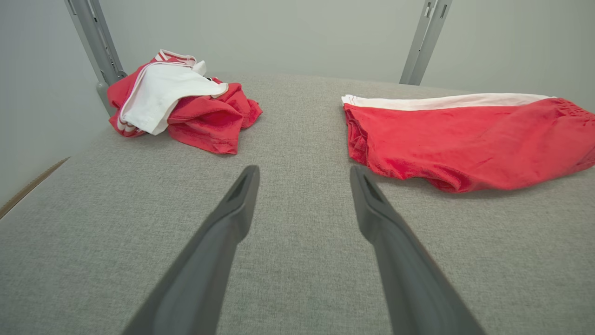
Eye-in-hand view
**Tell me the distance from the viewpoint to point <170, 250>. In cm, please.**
17.6 cm.

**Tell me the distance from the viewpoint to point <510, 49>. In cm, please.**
68.0 cm.

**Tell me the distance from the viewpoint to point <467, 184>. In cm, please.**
20.8 cm.

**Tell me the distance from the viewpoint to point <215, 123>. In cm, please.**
25.8 cm.

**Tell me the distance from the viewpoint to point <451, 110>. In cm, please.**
31.1 cm.

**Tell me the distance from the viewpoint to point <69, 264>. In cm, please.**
16.4 cm.

